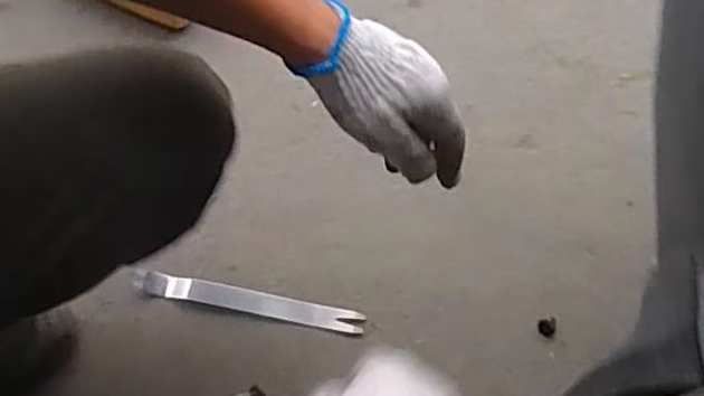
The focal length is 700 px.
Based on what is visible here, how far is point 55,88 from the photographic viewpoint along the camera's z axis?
18.89 inches

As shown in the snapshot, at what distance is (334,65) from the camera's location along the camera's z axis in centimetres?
41.8

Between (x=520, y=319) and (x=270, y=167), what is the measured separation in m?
0.310

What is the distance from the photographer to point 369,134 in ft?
1.470

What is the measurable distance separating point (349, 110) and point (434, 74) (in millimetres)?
64

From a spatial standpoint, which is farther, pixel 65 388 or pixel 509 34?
pixel 509 34

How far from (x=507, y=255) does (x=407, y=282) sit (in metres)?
0.111

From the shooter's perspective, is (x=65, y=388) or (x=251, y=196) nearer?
(x=65, y=388)

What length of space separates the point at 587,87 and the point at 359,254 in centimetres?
33.1

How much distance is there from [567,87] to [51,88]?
56.9 cm

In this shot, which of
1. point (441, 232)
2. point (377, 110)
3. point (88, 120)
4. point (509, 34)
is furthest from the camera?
point (509, 34)

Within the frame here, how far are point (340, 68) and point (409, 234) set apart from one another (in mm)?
364

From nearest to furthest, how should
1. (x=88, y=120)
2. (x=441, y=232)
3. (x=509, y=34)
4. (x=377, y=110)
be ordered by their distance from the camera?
(x=377, y=110)
(x=88, y=120)
(x=441, y=232)
(x=509, y=34)

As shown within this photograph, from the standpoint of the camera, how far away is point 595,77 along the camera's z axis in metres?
0.814

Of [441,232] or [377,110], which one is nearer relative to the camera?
[377,110]

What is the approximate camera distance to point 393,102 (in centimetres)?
43.5

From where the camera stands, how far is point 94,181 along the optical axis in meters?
0.499

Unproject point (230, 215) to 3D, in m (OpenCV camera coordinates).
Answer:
(-0.130, 0.019, 0.749)

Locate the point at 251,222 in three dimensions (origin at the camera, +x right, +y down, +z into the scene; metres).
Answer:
(-0.107, 0.026, 0.750)

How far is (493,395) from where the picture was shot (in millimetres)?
694

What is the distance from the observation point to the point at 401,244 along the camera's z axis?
75.3 cm

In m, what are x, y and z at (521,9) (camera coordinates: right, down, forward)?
(0.207, -0.230, 0.857)

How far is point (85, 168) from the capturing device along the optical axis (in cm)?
49.7
